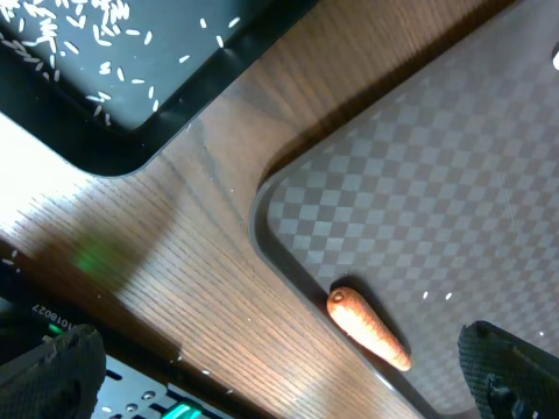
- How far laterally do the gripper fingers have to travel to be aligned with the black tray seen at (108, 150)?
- Left by 3.5 inches.
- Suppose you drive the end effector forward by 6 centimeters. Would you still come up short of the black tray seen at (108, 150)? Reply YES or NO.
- YES.
